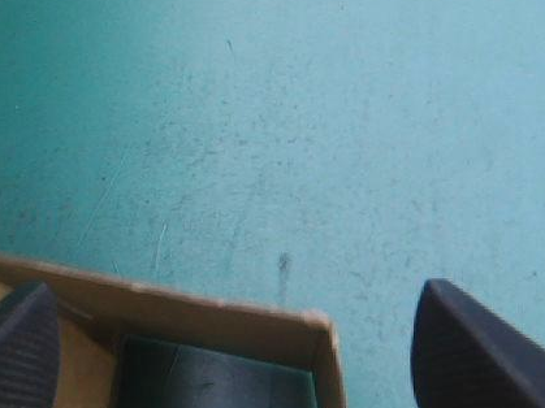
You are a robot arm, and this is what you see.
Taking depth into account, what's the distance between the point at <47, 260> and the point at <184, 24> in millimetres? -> 175 mm
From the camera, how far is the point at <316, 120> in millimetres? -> 393 mm
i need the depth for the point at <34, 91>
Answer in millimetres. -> 401 mm
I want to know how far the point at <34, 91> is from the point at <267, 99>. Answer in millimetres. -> 150 mm
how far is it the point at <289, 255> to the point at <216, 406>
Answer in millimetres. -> 89 mm
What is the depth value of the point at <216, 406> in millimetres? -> 347 mm
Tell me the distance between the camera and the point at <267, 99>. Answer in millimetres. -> 398 mm
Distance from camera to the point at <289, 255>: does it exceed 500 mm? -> nope
